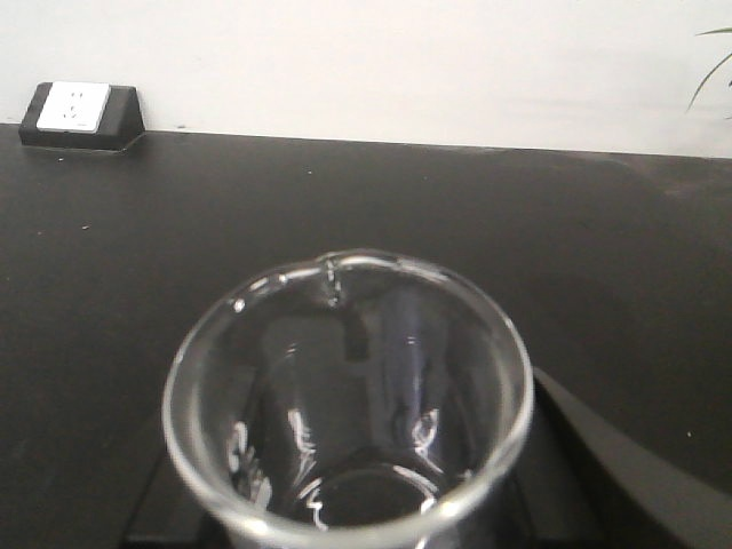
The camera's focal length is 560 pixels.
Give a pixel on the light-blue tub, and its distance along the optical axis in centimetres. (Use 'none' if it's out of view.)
none

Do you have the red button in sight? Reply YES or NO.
NO

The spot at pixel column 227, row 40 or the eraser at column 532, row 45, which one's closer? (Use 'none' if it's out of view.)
none

